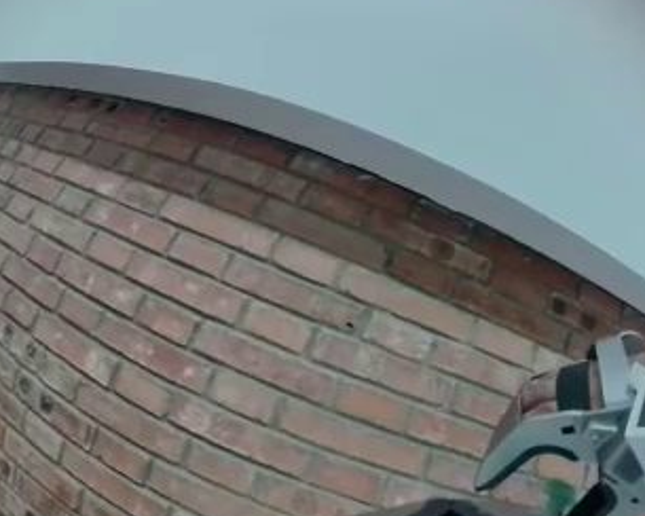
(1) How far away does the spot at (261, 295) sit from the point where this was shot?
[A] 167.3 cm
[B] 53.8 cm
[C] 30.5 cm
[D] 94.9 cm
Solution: B
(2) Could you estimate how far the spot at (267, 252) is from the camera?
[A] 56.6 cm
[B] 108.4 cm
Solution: A
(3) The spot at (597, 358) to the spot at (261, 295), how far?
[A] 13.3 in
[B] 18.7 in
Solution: B
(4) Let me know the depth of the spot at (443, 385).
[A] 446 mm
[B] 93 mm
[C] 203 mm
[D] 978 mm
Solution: A
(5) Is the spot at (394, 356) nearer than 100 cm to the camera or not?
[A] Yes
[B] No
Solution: A
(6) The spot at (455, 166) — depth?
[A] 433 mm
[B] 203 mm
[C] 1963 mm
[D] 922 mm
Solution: A
